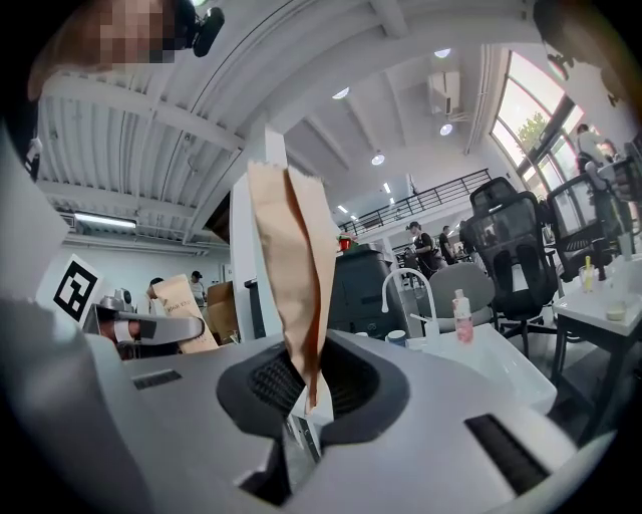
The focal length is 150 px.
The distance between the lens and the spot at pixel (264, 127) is 1.085 m.
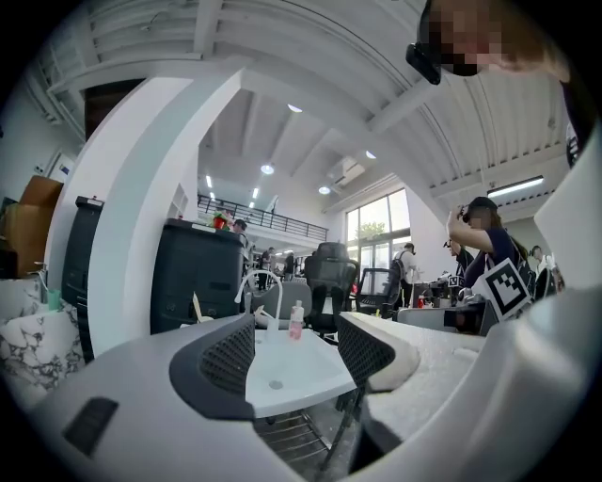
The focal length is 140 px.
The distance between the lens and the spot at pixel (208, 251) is 0.725 m.
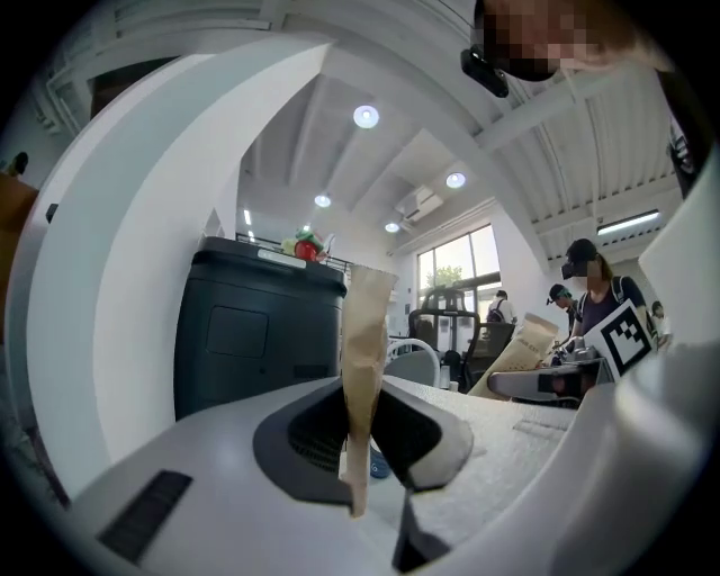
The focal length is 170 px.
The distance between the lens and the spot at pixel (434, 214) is 5.260 m.
